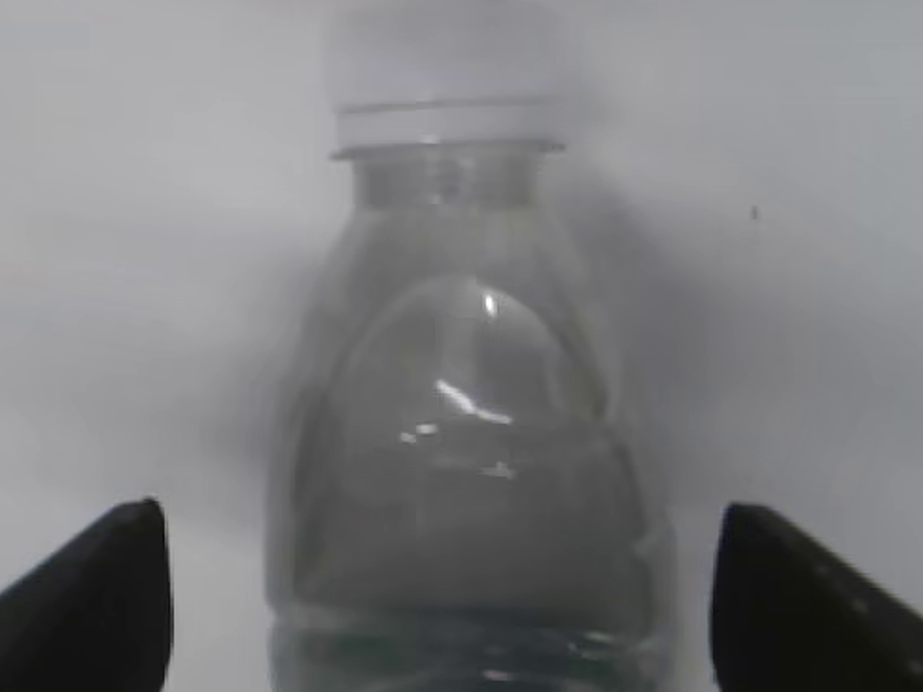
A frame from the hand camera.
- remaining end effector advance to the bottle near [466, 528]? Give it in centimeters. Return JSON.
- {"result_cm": 3.0}
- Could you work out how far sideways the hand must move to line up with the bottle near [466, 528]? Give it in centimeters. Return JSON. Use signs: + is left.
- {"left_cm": -0.6}
